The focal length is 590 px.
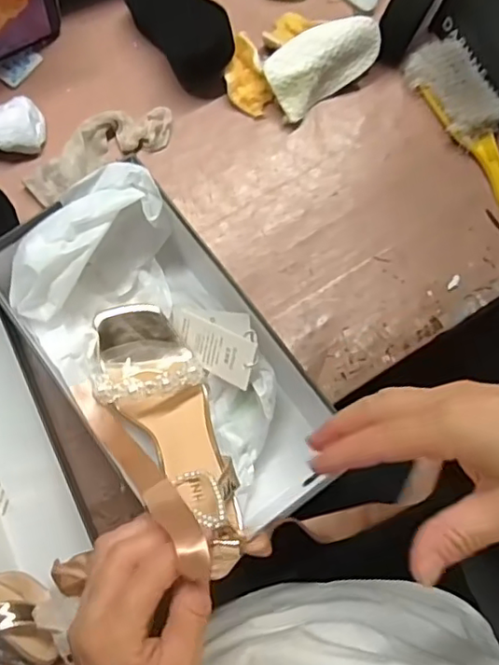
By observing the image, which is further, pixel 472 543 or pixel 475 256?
pixel 475 256

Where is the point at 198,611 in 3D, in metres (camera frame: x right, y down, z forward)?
(-0.028, 0.145, 0.305)

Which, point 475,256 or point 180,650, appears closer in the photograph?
point 180,650

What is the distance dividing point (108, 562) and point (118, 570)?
1.0 cm

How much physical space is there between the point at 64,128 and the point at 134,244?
15.5 cm

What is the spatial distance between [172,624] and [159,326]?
0.264 meters

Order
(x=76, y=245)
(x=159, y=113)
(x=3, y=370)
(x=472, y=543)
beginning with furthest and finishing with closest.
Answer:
(x=159, y=113) > (x=3, y=370) > (x=76, y=245) > (x=472, y=543)

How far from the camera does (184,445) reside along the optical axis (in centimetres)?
45.0

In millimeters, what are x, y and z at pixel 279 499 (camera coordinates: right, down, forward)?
(22, 138, 493)

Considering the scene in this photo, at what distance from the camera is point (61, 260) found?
0.446 meters

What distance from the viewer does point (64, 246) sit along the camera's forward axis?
44.6 cm

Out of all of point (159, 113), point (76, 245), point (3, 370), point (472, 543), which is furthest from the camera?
point (159, 113)

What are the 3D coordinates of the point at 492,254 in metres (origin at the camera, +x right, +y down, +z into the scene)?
(0.222, -0.073, 0.588)

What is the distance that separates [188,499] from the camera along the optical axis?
1.347 ft

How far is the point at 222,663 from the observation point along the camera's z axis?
1.214ft

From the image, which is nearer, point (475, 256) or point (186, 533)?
point (186, 533)

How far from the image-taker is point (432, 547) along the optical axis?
0.288 metres

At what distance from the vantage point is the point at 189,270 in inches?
21.44

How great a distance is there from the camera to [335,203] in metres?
0.589

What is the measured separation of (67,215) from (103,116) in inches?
5.99

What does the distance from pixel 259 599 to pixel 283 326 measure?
0.226 m

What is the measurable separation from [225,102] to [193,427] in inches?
12.92

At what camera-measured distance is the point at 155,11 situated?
0.560m
